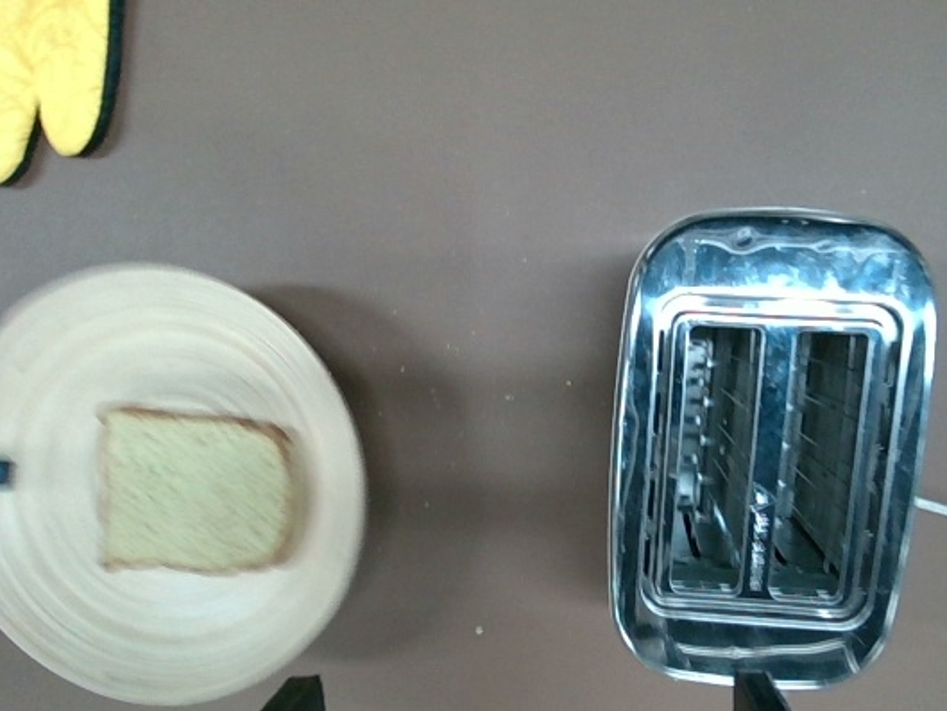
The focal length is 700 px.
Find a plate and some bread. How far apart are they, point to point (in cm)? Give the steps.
Plate: pixel (115, 335), depth ~ 52.1 cm
Bread: pixel (199, 488), depth ~ 49.5 cm
Offset in the image plane ~ 13.8 cm
Depth offset = 52.1 - 49.5 = 2.6 cm
Total distance = sqrt(offset in the image plane**2 + depth offset**2) = sqrt(13.8**2 + 2.6**2) = 14.0 cm
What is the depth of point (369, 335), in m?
0.54
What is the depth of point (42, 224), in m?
0.55
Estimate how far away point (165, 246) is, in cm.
54.6
